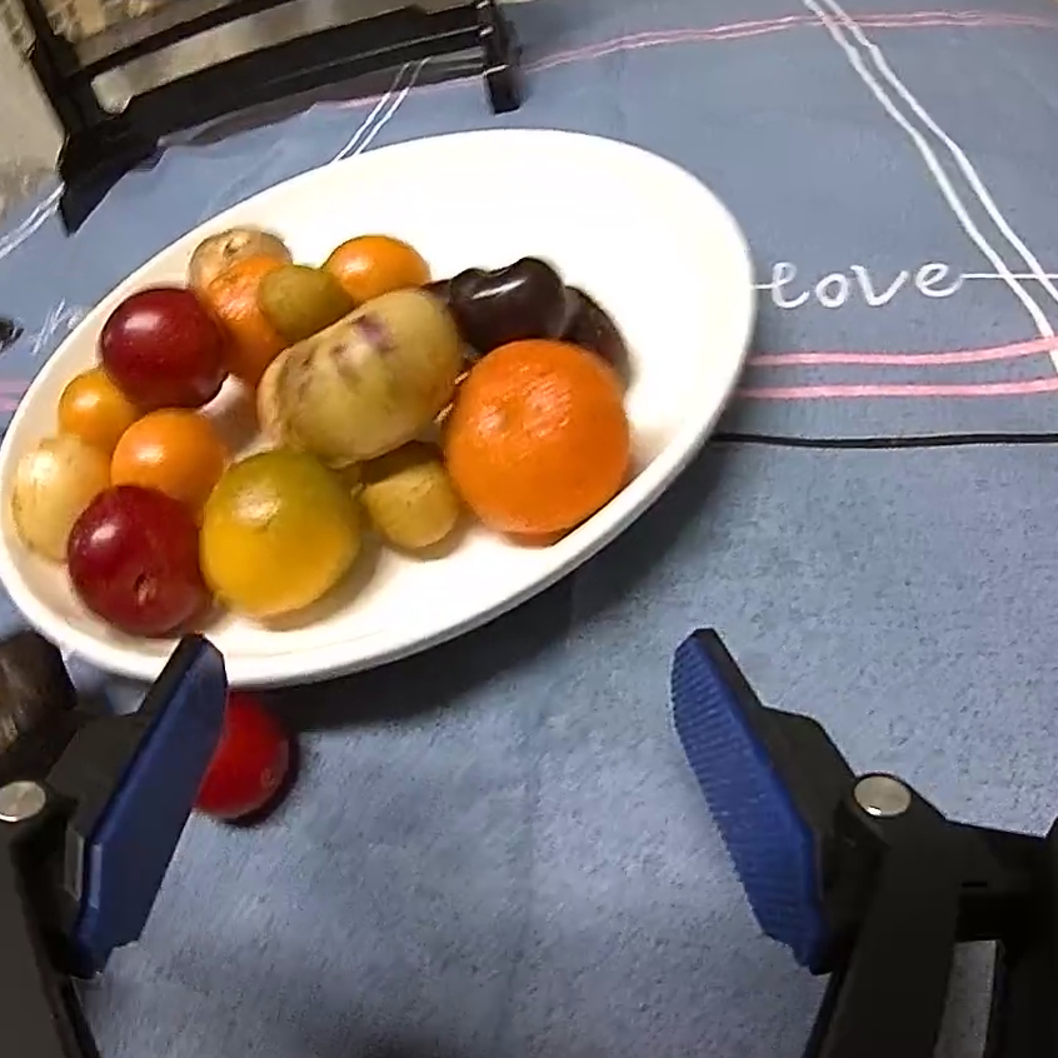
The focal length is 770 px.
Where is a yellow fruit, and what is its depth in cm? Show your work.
Location: (280, 524)
Endpoints: (220, 479), (330, 589)
Span in the image = √((330 − 220)² + (589 − 479)²) = 156 px
True span ≈ 3.7 cm
Depth = focal length × true span / span in the image = 770 × 3.7 / 156 = 18.3 cm
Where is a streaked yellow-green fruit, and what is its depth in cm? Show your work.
Location: (357, 389)
Endpoints: (289, 433), (456, 328)
Span in the image = √((456 − 289)² + (433 − 328)²) = 197 px
True span ≈ 4.4 cm
Depth = focal length × true span / span in the image = 770 × 4.4 / 197 = 17.2 cm
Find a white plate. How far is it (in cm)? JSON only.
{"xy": [614, 214], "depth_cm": 26.2}
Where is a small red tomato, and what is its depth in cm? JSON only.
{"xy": [253, 755], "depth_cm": 14.9}
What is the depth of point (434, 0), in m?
1.025
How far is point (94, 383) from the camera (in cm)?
23.4
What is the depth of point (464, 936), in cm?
12.4
